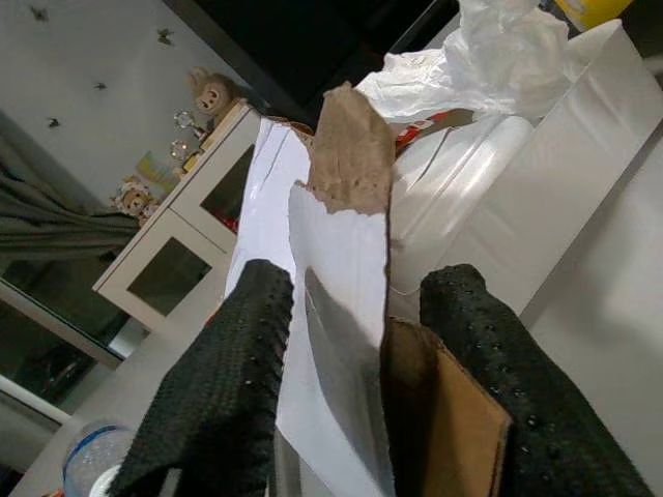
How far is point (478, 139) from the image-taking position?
0.670 ft

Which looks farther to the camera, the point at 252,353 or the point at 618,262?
the point at 618,262

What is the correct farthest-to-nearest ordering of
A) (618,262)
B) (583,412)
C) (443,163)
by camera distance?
(443,163)
(618,262)
(583,412)

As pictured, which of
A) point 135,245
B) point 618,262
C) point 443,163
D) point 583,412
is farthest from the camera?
point 135,245

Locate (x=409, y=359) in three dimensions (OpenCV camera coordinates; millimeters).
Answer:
(13, 20, 70)

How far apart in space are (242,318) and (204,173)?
39.66 inches

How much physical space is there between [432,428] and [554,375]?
0.066 ft

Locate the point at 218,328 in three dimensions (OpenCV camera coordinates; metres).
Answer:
(-0.020, 0.015, 0.071)

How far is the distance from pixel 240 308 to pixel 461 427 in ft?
0.135

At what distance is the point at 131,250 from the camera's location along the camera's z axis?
105.2cm

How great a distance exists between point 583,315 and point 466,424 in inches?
4.15

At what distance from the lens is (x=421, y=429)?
6.7cm

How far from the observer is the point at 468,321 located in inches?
2.90

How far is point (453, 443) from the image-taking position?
6.3 centimetres

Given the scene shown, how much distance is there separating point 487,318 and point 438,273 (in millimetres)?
22

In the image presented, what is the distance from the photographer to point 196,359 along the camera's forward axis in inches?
2.59

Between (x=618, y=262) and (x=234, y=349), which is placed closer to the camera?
(x=234, y=349)

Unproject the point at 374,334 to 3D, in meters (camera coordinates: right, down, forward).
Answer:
(0.008, 0.017, 0.078)

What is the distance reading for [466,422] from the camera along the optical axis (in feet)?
0.200

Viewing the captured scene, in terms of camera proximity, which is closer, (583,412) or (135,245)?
(583,412)

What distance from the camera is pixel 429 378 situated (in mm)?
67

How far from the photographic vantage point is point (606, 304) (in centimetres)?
13.9
